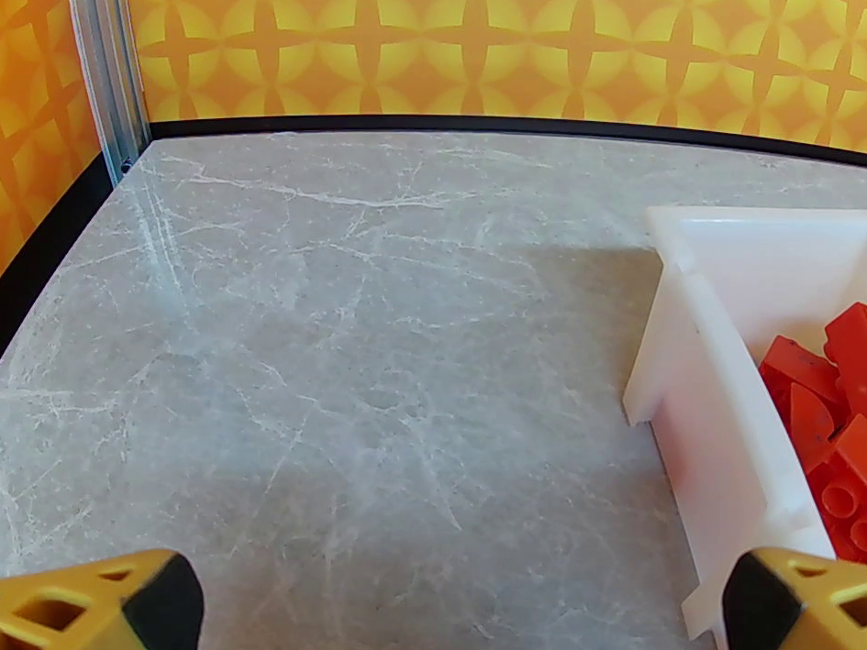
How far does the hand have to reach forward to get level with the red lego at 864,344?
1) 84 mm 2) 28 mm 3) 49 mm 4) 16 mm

1) 84 mm

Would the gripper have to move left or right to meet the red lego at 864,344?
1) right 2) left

1) right

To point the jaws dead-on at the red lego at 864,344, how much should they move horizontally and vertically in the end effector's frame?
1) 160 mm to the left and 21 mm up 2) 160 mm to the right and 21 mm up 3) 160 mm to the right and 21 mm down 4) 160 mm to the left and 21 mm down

3) 160 mm to the right and 21 mm down

